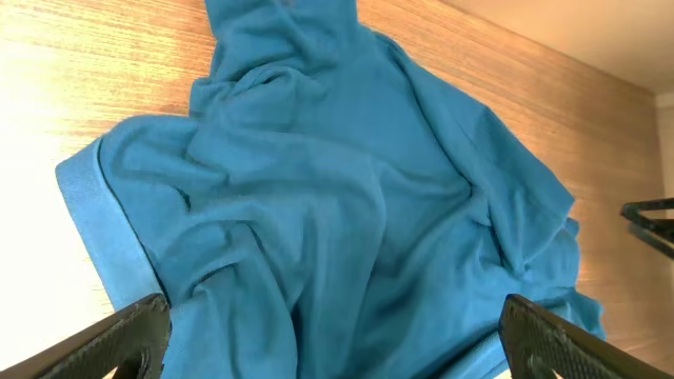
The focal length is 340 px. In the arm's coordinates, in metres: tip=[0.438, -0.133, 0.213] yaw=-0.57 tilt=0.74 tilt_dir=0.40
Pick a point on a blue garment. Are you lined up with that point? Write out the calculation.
Blue garment: at (335, 212)
Going straight down, the gripper lands at: (221, 262)
Error right in the picture ≈ 0.098 m
Error up in the picture ≈ 0.043 m
Picture right, in the arm's axes = (cos(yaw), sin(yaw)) = (cos(-0.57), sin(-0.57)) = (0.842, -0.540)
Picture up, in the arm's axes = (-sin(yaw), cos(yaw)) = (0.540, 0.842)
Move = error right · picture right + error up · picture up = 0.098 · (0.842, -0.540) + 0.043 · (0.540, 0.842) = (0.106, -0.017) m
New position = tip + move = (0.438, -0.133) + (0.106, -0.017) = (0.544, -0.150) m
Distance to move = √(0.106² + (-0.017)²) = 0.107 m
Lined up (within 0.02 m)? 0.107 ≥ 0.02, so no
